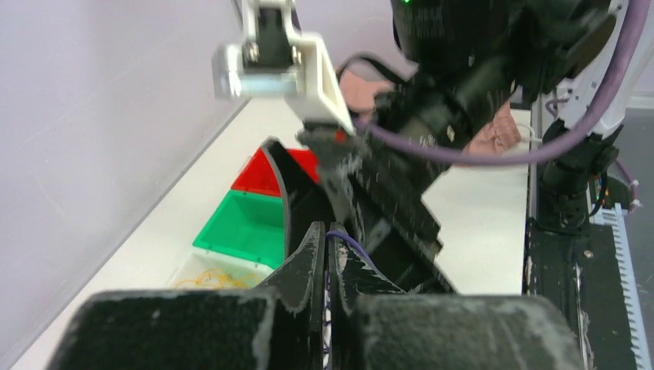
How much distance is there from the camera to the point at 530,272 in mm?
481

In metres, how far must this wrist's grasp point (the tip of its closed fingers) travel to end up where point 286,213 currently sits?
0.084

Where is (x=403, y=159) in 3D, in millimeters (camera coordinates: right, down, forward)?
(39, -15, 181)

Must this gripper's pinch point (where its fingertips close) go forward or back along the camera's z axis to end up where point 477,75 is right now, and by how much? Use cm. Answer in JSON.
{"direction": "forward", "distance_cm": 4.3}

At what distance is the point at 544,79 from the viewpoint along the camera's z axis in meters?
0.205

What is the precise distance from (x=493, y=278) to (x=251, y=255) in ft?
1.170

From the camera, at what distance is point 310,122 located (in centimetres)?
16.9

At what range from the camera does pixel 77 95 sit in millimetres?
568

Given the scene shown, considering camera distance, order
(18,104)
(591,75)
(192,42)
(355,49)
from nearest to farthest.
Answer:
(591,75)
(18,104)
(192,42)
(355,49)

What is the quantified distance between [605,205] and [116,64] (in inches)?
34.99

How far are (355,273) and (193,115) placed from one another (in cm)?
82.1

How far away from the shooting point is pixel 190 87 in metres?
0.784

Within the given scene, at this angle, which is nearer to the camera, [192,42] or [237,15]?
[192,42]

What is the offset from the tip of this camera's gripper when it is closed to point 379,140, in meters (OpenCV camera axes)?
(0.025, -0.042, 0.019)

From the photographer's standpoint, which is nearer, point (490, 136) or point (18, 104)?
point (18, 104)

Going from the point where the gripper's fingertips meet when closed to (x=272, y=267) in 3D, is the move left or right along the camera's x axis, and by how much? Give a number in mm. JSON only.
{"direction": "left", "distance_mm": 83}

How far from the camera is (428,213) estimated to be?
0.604 ft

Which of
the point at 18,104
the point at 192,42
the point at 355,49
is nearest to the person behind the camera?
the point at 18,104

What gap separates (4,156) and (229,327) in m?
0.669

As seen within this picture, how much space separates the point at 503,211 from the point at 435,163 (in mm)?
440

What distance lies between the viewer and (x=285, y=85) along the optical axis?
0.148 metres

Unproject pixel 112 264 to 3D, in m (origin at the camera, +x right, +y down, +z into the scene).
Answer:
(-0.417, 0.148, 0.628)

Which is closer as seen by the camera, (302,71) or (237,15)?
(302,71)

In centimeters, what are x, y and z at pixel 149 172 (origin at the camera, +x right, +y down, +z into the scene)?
(-39.8, -3.0, 71.9)

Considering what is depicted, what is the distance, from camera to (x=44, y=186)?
544 mm

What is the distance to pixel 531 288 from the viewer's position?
0.465 metres

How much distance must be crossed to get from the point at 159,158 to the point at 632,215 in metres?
0.886
